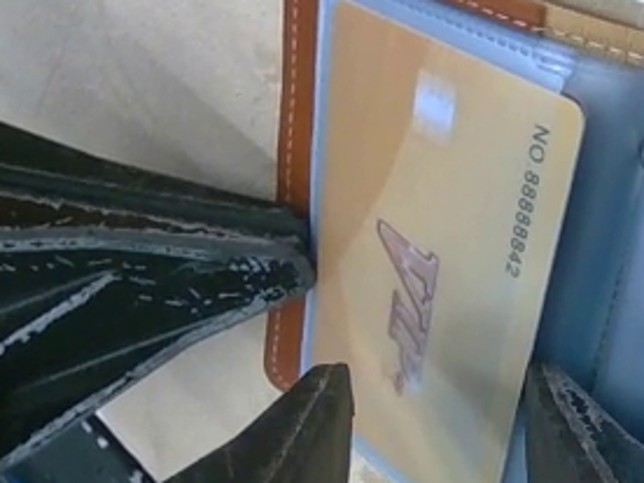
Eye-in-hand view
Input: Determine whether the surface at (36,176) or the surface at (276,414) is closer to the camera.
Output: The surface at (276,414)
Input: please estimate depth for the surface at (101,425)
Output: 29.3 centimetres
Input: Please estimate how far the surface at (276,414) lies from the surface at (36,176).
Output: 7.4 centimetres
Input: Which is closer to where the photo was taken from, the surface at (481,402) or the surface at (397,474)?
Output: The surface at (481,402)
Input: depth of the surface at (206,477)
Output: 9.8 centimetres
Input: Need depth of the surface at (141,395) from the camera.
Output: 26.8 centimetres
